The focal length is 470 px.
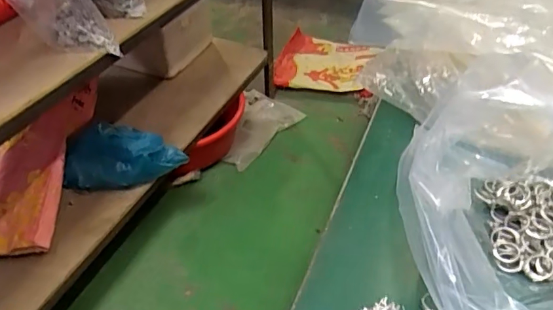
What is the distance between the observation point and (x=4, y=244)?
0.980 m

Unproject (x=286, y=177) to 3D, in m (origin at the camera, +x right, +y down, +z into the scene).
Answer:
(0.030, 0.071, 1.462)

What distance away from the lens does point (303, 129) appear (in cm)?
162.7

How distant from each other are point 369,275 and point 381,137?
162 mm

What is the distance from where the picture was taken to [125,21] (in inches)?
38.65

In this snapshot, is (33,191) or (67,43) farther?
(33,191)

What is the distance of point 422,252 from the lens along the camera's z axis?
0.300 m

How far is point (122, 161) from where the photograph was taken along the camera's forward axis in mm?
1093

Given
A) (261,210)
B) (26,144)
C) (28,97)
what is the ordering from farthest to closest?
(261,210)
(26,144)
(28,97)

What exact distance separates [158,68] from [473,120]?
4.229ft

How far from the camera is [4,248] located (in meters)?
0.967

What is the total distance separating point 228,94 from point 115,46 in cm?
52.0

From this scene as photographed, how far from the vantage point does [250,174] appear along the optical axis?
4.775 feet

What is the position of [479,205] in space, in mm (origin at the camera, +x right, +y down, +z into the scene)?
(187, 47, 429)

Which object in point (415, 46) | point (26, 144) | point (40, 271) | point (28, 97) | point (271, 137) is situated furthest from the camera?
point (271, 137)

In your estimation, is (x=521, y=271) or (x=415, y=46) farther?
(x=415, y=46)

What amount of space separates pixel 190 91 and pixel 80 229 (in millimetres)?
515

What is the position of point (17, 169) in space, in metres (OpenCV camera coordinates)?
(-0.612, 0.033, 1.102)

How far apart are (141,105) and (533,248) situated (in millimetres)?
1154

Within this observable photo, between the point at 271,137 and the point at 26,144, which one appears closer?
the point at 26,144

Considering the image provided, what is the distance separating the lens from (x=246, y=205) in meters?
1.382

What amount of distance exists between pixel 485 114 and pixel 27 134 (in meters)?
1.120

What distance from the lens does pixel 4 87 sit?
760mm
